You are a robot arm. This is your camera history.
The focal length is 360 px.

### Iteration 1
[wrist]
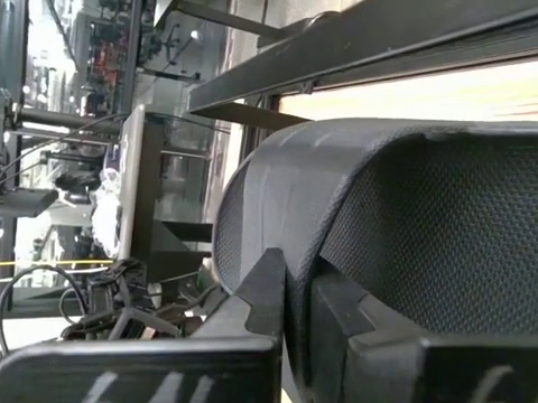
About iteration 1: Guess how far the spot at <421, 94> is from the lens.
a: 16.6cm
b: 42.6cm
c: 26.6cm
c

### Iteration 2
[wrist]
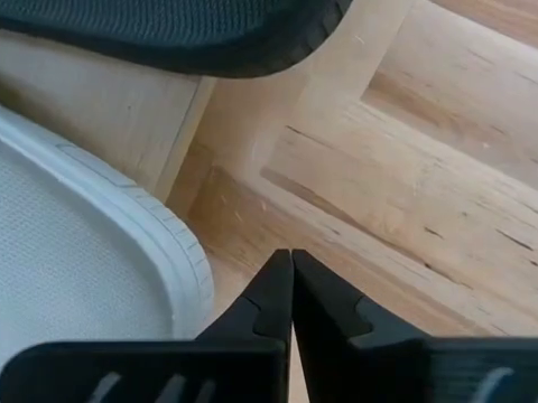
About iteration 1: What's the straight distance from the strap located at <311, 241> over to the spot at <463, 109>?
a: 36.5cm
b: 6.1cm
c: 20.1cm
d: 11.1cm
c
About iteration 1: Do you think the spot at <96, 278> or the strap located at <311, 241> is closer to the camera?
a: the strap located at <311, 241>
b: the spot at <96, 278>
a
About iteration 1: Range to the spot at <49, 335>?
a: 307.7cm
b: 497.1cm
a
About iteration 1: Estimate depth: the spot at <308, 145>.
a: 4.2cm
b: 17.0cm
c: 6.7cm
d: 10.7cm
d
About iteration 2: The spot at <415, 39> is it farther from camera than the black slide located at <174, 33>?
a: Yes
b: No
a
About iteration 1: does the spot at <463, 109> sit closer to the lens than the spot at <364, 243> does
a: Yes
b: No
b
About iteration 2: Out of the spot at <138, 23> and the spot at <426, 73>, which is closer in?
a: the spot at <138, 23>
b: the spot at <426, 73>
a
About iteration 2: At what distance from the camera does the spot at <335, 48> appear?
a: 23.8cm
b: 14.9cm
b
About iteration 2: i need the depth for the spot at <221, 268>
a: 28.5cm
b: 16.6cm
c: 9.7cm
b
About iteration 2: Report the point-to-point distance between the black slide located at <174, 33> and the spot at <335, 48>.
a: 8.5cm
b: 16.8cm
a
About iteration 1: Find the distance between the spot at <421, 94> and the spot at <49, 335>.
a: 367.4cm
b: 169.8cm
a
